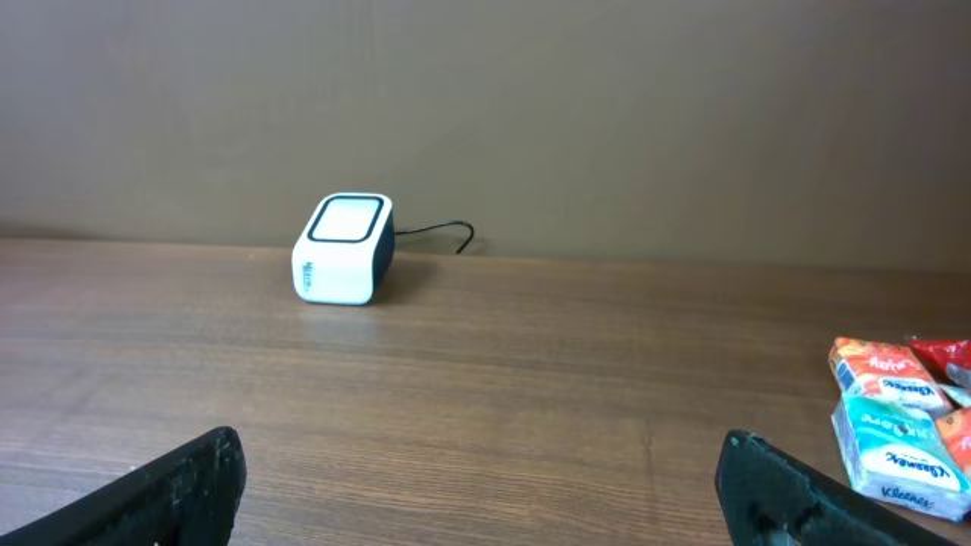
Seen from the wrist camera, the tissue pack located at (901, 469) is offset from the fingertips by 9.6 inches to the right.
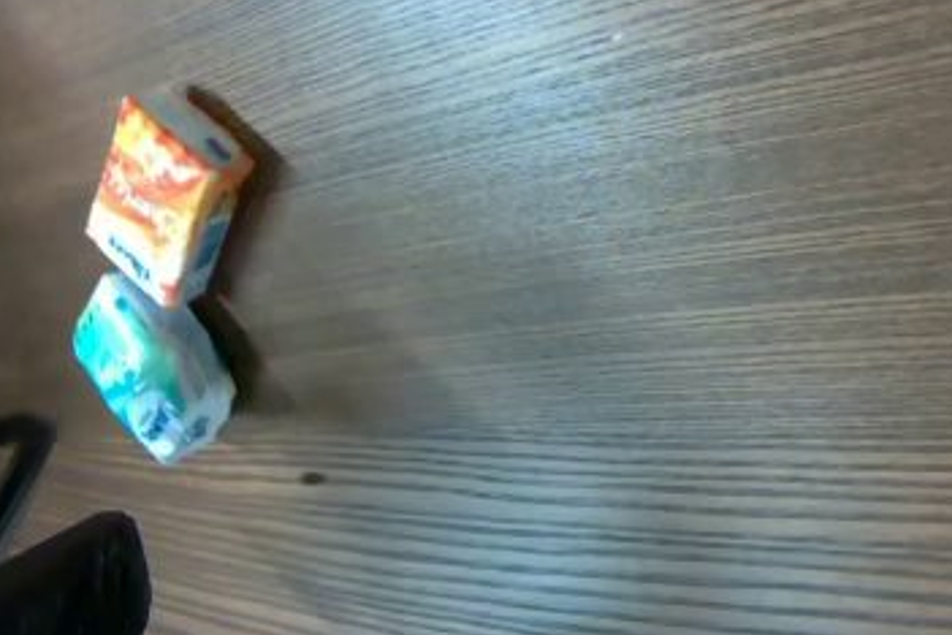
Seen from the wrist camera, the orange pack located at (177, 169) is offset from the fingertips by 5.8 inches to the left.
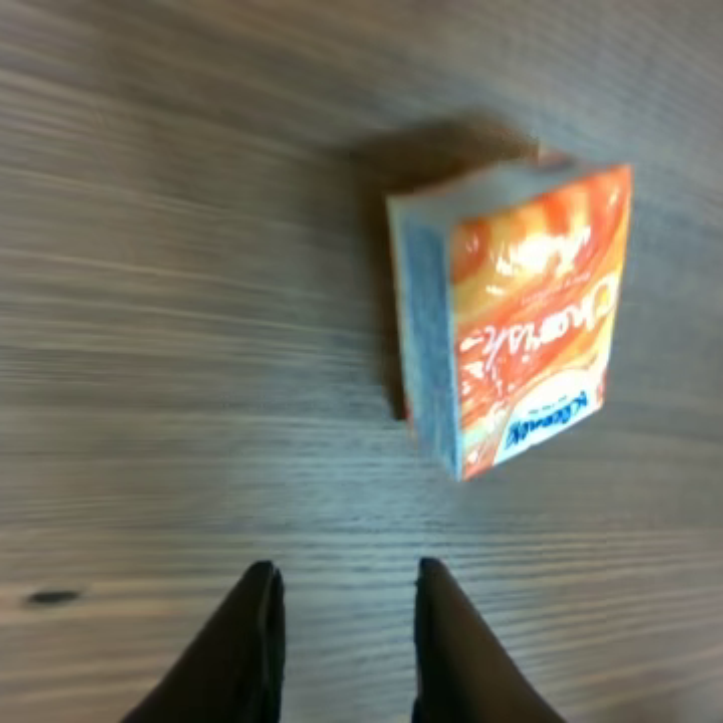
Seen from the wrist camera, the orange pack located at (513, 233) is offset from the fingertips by 1.3 inches to the right.
